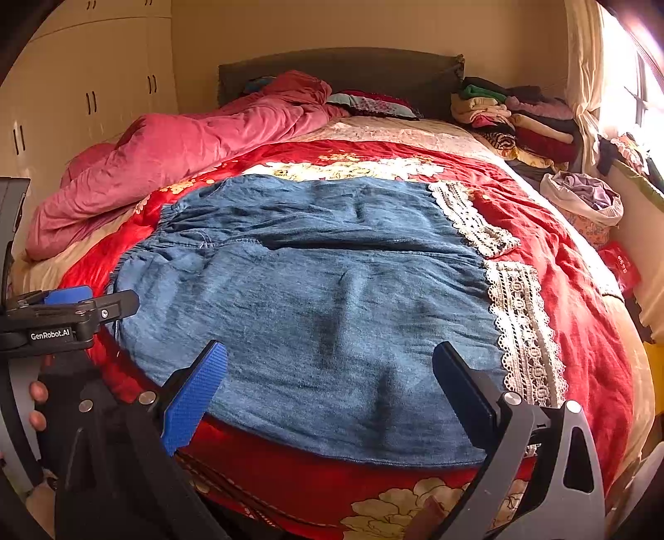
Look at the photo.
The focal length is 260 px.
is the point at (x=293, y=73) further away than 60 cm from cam Yes.
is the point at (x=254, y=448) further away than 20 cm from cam No.
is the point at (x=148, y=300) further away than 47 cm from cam No.
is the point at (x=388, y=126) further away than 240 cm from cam No.
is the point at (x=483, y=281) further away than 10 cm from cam Yes.
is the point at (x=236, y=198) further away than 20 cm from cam Yes.
